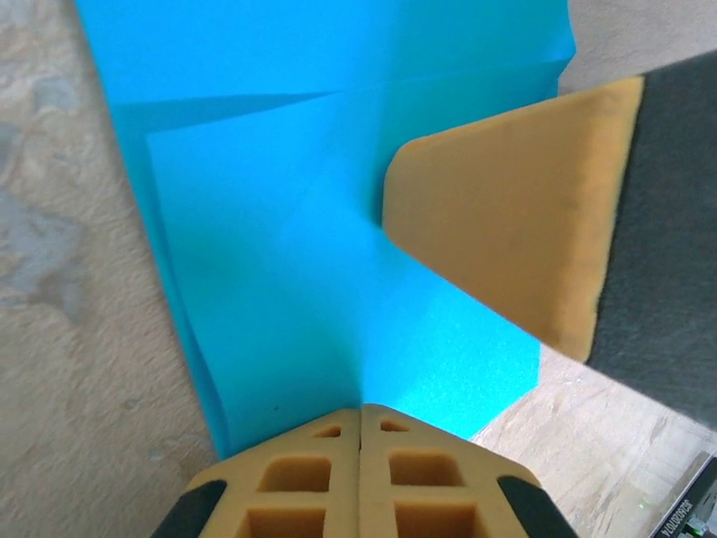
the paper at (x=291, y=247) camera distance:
7.3 cm
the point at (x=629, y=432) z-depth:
21.7 cm
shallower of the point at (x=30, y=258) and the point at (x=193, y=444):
The point at (x=30, y=258)
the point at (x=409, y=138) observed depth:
8.1 cm
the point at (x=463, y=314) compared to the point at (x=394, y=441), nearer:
The point at (x=394, y=441)
